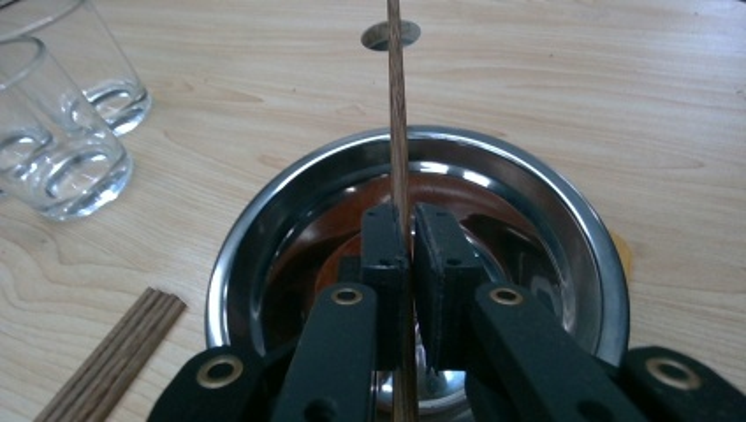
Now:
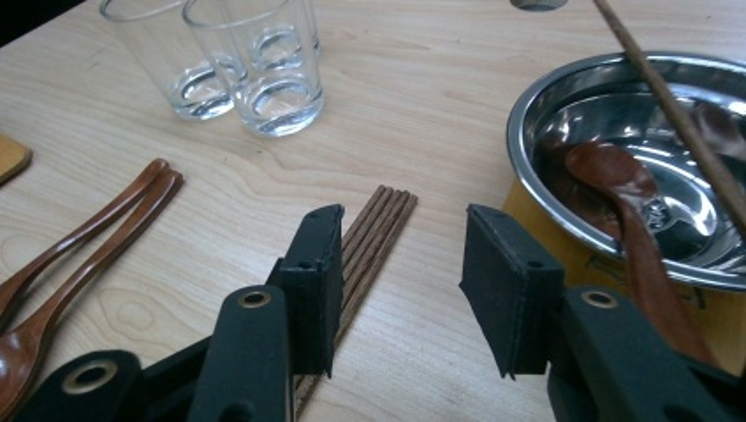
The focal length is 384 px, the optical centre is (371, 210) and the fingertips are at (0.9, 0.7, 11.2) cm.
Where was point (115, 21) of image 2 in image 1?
out of view
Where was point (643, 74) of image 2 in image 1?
[393, 156]
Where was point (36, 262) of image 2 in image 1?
out of view
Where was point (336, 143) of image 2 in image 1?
[128, 227]
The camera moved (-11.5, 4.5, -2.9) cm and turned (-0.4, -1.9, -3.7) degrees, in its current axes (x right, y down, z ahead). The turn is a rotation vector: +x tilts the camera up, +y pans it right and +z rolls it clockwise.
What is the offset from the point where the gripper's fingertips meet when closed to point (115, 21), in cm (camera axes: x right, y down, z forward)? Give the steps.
Same point in image 1: out of view, so can't triangulate
Depth by eye ~ 24.1 cm
Right of the camera ~ -16.3 cm
Down from the camera ~ -12.0 cm
From the fingertips = (right, down, depth) - fingertips = (-16.3, -12.0, 24.1) - (0.9, 0.7, 11.2) = (-17.2, -12.7, 12.9) cm
Between the fingers? no
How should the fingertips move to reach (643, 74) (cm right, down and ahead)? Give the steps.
Same point in image 1: (393, 156)
Lens distortion: small
Corrected for the turn = (393, 156) rotated by (0.4, 1.9, 3.7) degrees = (409, 155)
Shift in x = 409 - 643 = -234 px
Pixels from centre = 409 - 371 = 38 px
Depth = (focal length * move right - pixels from centre * move ahead) / shift = (384 * (-11.5) - 38 * (-2.9)) / (-234) = (-4416 - (-110.2)) / (-234) = -4305.8 / (-234) = 18.4 cm
Right of the camera ~ 13.2 cm
Down from the camera ~ -6.6 cm
From the fingertips = (right, down, depth) - fingertips = (13.2, -6.6, 18.4) - (0.9, 0.7, 11.2) = (12.3, -7.3, 7.2) cm
Between the fingers? no
